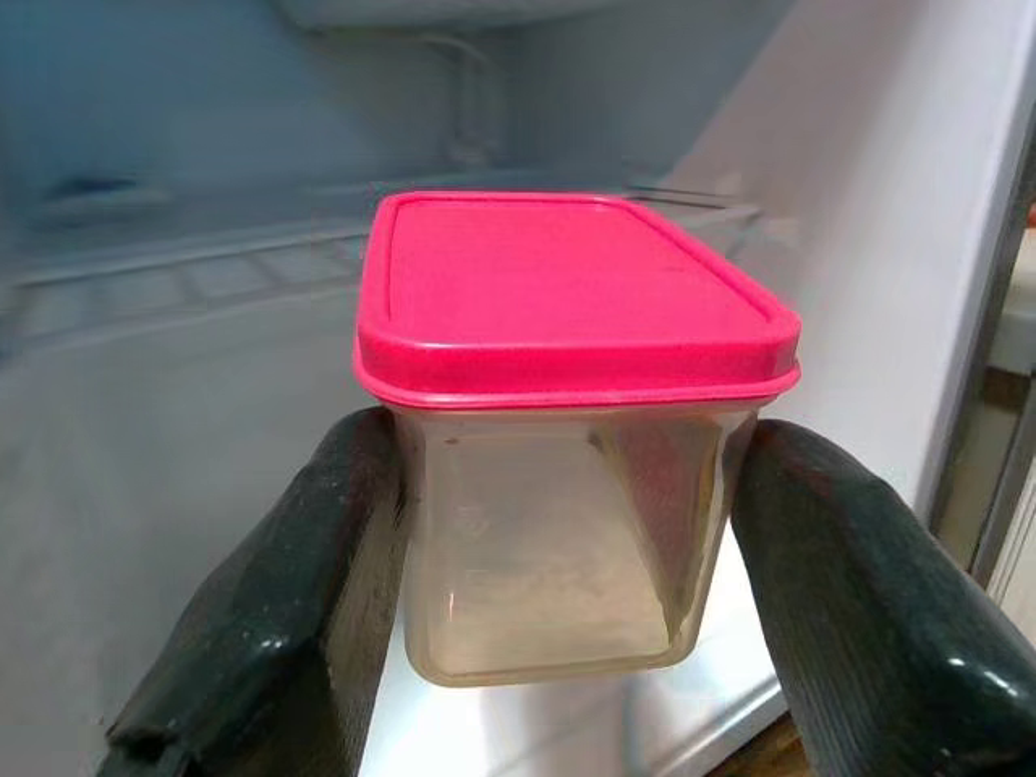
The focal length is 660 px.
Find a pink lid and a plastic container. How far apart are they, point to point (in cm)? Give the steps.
Pink lid: pixel (505, 300), depth ≈ 9.4 cm
Plastic container: pixel (573, 363), depth ≈ 8.1 cm
Difference in the image plane ≈ 1.3 cm
Depth difference = 9.4 - 8.1 = 1.3 cm
Distance = √(difference in the image plane² + depth difference²) = √(1.3² + 1.3²) = 1.8 cm
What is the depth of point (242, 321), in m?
0.26
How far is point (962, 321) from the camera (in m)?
0.29
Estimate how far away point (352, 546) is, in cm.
6.7
